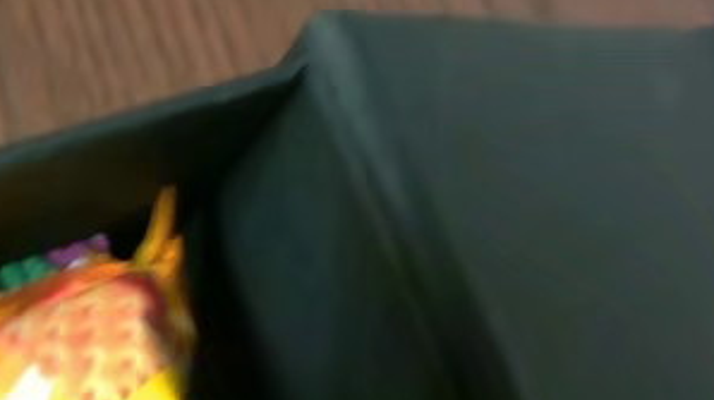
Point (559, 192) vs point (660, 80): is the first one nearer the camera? yes
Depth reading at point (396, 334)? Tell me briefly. 10.3 centimetres from the camera.
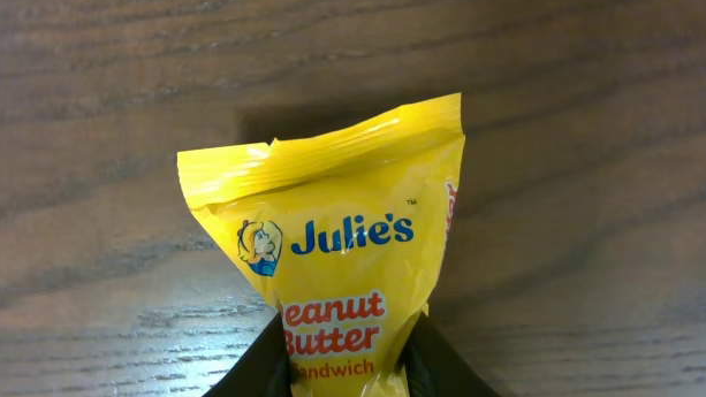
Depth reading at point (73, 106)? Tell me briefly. 10.3 centimetres from the camera.
